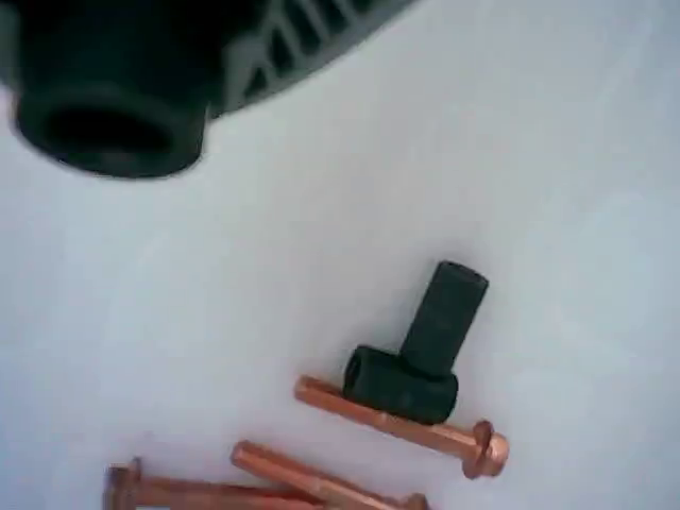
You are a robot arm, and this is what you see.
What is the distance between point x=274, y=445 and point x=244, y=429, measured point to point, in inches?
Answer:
0.8 inches
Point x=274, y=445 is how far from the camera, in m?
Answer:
0.279 metres
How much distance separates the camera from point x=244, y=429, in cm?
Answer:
28.1 centimetres
